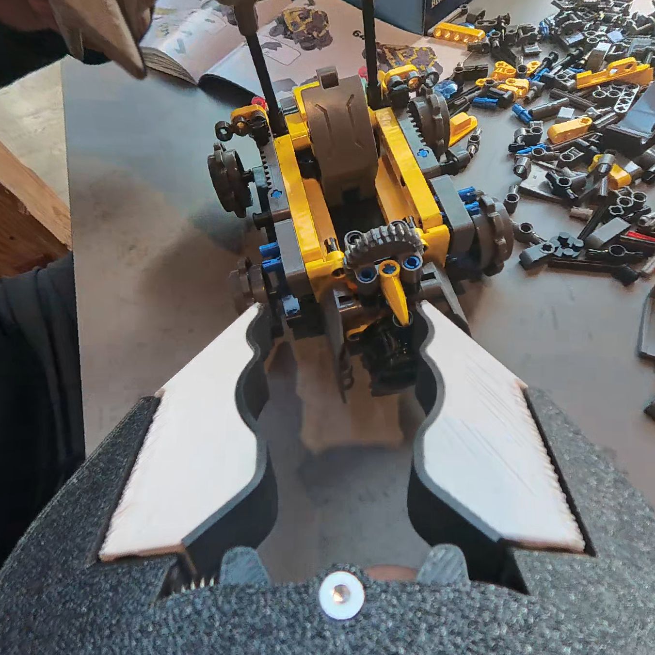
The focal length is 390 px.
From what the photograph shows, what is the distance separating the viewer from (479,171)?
23.5 cm

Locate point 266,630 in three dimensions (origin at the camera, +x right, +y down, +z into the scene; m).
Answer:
(-0.007, 0.038, 0.047)

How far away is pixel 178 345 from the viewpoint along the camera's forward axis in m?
0.209

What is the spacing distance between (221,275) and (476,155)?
171 mm

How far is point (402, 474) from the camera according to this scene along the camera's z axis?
0.156 meters

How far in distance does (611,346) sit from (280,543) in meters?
0.165

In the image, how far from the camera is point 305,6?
1.120ft

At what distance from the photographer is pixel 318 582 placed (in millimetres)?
53

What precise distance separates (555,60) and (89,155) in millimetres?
342

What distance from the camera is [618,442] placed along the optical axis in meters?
0.148

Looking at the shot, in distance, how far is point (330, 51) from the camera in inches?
12.52

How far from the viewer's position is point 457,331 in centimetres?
11.7

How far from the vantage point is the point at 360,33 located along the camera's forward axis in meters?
0.326

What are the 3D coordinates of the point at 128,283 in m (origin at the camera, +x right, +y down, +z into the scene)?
(-0.116, -0.024, 0.237)

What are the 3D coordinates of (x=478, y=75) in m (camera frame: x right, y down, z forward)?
(0.107, -0.175, 0.278)

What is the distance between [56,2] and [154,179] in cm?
16.1

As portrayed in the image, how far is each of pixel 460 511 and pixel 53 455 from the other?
32.3 centimetres
